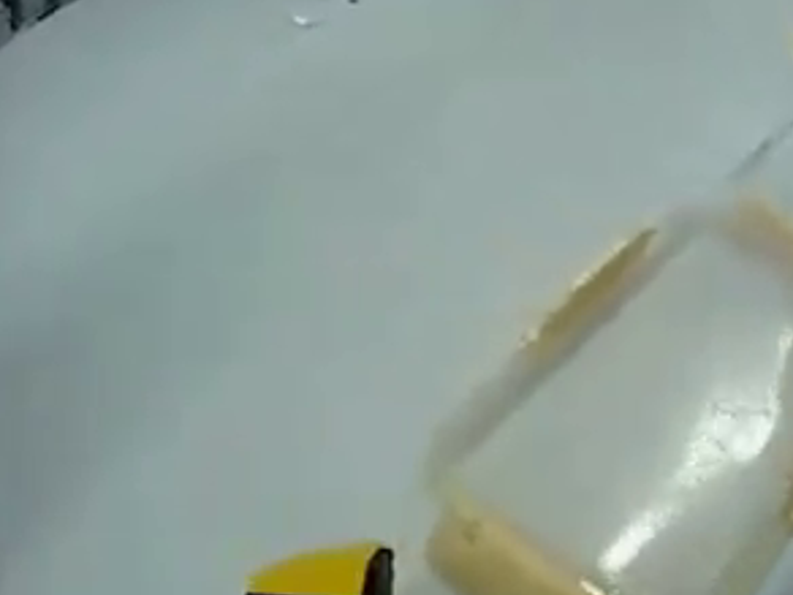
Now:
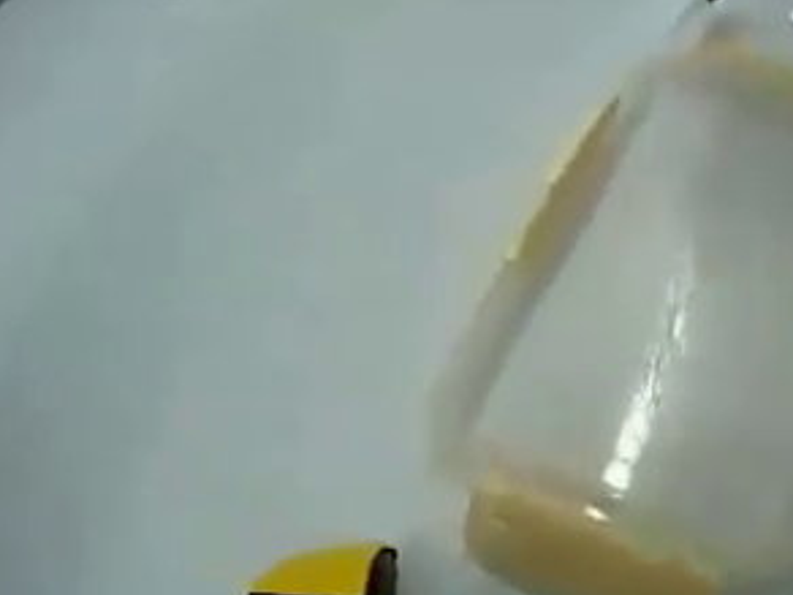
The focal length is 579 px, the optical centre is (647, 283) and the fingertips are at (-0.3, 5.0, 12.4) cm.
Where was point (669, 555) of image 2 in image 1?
out of view
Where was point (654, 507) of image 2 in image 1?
[594, 562]
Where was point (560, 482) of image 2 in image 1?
[519, 522]
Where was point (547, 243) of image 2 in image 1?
[561, 336]
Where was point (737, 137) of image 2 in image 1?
[754, 290]
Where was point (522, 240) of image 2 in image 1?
[542, 328]
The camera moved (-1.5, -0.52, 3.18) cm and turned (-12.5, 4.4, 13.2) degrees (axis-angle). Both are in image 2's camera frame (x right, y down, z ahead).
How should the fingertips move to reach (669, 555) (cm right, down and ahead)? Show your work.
Same point in image 1: out of view, so can't triangulate
Depth: about 13.1 cm
Right of the camera: about 0.5 cm
Down from the camera: about 6.7 cm
Offset = (right, down, depth) - fingertips = (0.5, 6.7, 13.1) - (-0.3, 5.0, 12.4) = (0.8, 1.7, 0.7) cm
If I closed now, would that point be between the fingertips? maybe
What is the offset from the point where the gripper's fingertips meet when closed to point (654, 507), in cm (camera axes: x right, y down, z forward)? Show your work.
Same point in image 1: (594, 562)
Lens distortion: too large to triangulate
Depth: about 13.9 cm
Right of the camera: about 0.2 cm
Down from the camera: about 5.7 cm
Offset = (right, down, depth) - fingertips = (0.2, 5.7, 13.9) - (-0.3, 5.0, 12.4) = (0.5, 0.7, 1.5) cm
If I closed now, would that point be between the fingertips? maybe
